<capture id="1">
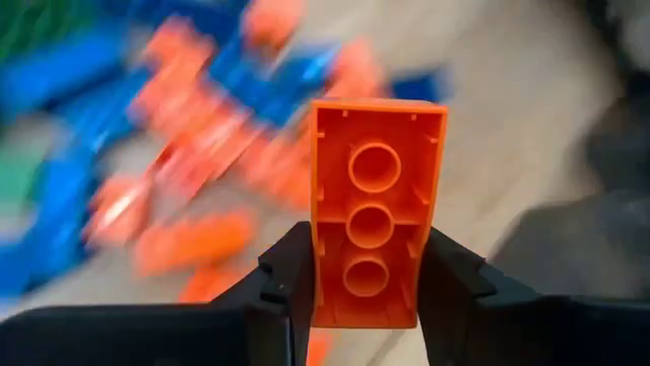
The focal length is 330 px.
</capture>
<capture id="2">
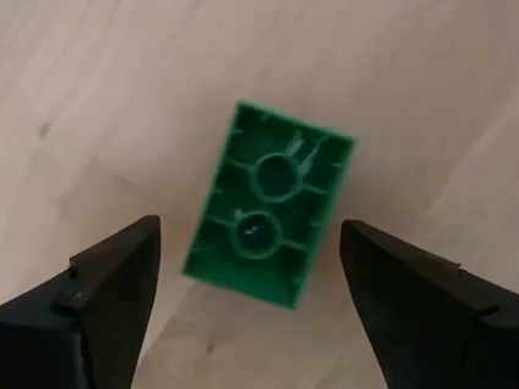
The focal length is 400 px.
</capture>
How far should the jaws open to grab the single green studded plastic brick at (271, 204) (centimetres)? Around 3.5 centimetres
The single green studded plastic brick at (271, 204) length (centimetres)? Around 5.4 centimetres
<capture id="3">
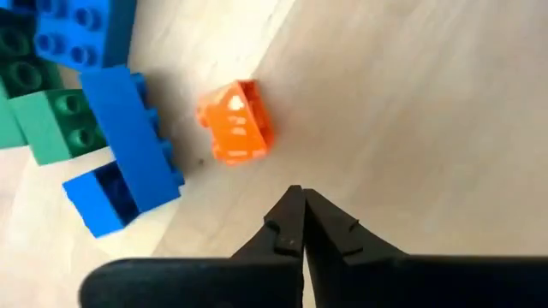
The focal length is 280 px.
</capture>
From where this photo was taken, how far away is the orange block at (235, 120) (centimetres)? Around 12.2 centimetres
